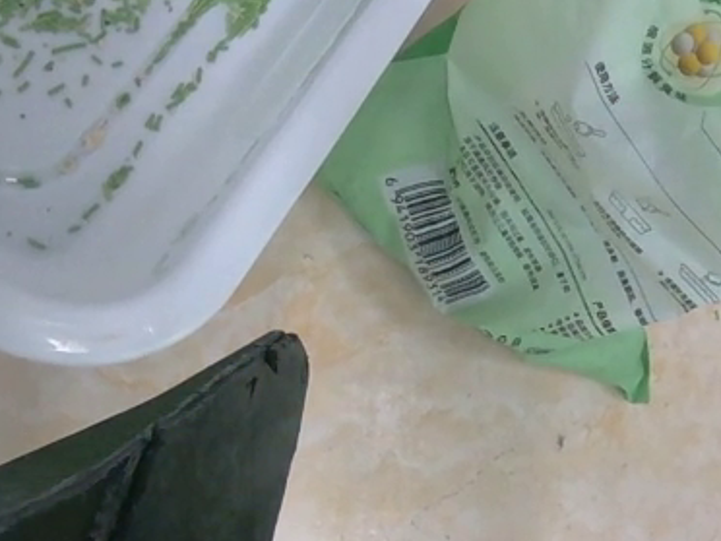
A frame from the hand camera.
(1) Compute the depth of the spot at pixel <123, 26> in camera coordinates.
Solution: 15.4 inches from the camera.
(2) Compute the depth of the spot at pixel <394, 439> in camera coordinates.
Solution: 16.7 inches from the camera.
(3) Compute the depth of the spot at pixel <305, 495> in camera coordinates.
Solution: 15.9 inches from the camera.
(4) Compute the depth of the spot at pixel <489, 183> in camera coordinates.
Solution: 14.5 inches from the camera.
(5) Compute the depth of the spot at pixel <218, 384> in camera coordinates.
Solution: 4.8 inches from the camera.
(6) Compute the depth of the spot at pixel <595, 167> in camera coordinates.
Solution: 12.8 inches from the camera.
